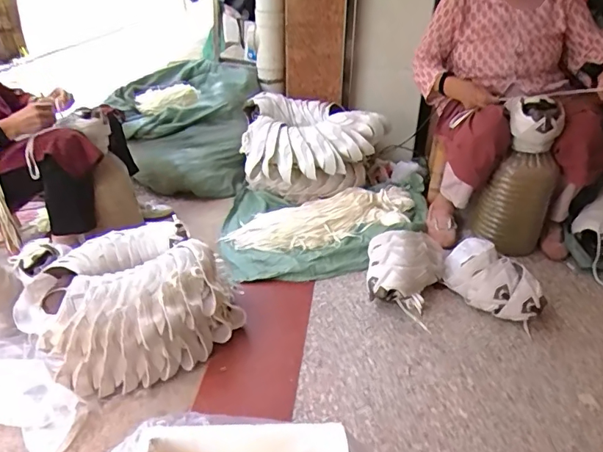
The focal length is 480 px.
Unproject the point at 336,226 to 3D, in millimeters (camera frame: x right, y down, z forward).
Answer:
(108, 1, 1500)

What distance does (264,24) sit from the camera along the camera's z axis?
1729 millimetres

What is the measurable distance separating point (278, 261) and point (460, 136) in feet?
1.995

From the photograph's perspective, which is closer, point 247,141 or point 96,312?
point 96,312

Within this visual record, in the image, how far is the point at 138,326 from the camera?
3.354 feet

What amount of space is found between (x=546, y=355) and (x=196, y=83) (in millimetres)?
1643

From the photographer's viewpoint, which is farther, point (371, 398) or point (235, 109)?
point (235, 109)

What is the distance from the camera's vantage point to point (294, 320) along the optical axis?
1.225 meters

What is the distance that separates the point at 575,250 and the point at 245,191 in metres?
1.080

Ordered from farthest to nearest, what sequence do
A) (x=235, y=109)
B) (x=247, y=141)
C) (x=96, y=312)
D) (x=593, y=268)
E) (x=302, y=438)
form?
(x=235, y=109) > (x=247, y=141) > (x=593, y=268) > (x=96, y=312) > (x=302, y=438)

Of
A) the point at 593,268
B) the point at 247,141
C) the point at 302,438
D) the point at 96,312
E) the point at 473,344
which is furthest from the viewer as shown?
the point at 247,141

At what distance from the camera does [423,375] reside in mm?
1105

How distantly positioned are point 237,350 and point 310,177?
65.6cm

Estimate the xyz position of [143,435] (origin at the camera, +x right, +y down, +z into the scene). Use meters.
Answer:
(-0.257, 0.341, 0.784)

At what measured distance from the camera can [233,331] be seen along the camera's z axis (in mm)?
1208

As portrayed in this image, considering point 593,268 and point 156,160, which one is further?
point 156,160

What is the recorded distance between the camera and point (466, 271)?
123.1 centimetres

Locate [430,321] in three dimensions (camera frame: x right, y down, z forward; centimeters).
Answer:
(33.5, 24.8, 124.5)

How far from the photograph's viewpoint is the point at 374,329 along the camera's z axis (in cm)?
122.4

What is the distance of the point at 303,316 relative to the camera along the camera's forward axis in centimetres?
123.3

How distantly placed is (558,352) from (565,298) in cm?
27.7

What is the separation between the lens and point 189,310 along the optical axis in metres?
1.052

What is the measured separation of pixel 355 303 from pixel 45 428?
78.5cm
